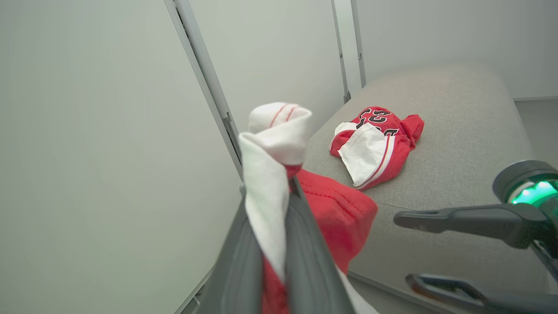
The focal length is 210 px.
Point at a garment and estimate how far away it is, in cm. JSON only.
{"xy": [375, 140], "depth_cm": 44.6}
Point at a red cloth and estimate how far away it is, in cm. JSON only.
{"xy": [343, 208], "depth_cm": 10.2}
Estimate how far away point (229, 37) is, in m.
0.74
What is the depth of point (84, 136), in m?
0.44
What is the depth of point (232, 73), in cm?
75.4
